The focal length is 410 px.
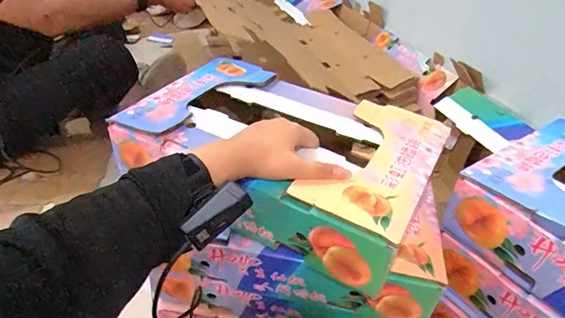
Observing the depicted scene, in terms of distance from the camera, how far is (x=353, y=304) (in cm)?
54.0

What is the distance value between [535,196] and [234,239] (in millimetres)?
362

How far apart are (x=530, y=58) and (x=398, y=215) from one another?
743mm

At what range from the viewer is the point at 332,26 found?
146.8 centimetres

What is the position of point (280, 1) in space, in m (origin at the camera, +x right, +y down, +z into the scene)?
(-0.012, -0.742, 1.924)

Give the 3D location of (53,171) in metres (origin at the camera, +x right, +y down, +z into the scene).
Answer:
(-0.554, 0.030, 0.987)

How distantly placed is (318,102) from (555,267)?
1.295 ft

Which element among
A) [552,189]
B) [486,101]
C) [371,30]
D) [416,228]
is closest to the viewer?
[552,189]

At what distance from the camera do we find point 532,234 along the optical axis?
18.10 inches

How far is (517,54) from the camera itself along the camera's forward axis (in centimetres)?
96.4

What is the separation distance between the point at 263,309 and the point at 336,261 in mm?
210

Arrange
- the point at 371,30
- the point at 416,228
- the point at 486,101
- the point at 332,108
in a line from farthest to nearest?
the point at 371,30, the point at 486,101, the point at 332,108, the point at 416,228

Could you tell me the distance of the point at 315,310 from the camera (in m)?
0.571

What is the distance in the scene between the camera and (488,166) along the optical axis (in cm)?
52.3

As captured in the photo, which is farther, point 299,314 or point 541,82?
point 541,82

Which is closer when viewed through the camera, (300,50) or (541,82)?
(541,82)

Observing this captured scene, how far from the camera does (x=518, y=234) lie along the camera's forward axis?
0.474 meters

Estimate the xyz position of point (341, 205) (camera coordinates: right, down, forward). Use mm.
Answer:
(63, 50, 433)

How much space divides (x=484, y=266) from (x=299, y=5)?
1480 mm

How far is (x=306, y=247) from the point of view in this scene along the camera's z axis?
469 millimetres

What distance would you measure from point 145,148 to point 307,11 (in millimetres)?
1281

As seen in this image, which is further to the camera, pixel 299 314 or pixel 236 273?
pixel 299 314

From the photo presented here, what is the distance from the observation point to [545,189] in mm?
481
